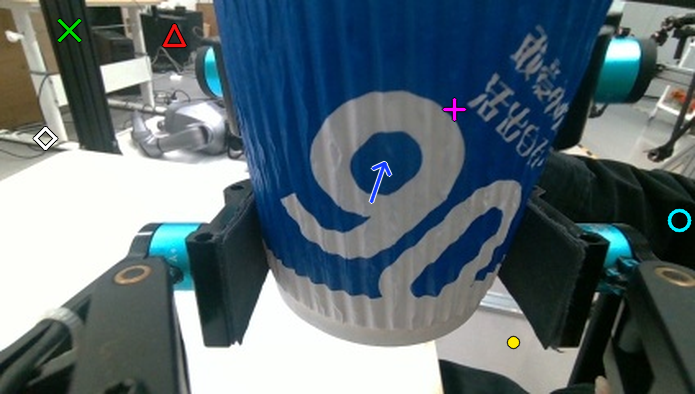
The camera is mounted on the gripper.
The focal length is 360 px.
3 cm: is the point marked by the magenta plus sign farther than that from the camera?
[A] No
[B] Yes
[B] Yes
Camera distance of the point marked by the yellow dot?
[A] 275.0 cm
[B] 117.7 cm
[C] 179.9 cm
[B] 117.7 cm
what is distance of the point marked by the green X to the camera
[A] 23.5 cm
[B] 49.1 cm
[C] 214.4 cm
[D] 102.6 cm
[D] 102.6 cm
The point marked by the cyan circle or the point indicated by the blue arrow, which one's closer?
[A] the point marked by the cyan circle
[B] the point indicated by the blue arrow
[B] the point indicated by the blue arrow
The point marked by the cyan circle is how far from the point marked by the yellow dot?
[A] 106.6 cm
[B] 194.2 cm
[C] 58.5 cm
[A] 106.6 cm
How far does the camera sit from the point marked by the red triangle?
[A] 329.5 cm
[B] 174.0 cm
[A] 329.5 cm
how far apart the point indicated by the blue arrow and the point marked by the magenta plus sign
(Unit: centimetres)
1.3 cm
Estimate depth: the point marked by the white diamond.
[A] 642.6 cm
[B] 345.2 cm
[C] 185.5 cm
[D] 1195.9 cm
[C] 185.5 cm
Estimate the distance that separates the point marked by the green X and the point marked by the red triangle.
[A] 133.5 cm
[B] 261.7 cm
[B] 261.7 cm
